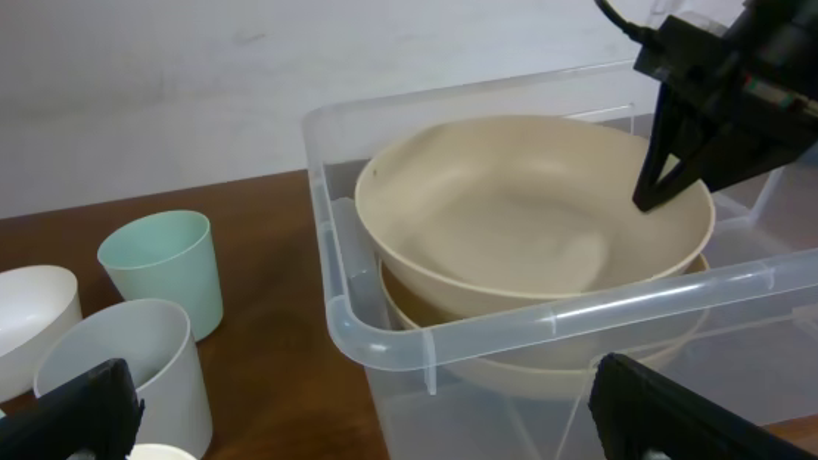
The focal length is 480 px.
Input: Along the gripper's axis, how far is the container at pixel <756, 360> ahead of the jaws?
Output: 9.0 centimetres
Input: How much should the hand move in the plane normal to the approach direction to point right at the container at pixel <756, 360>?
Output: Right 17.3 centimetres; down 7.9 centimetres
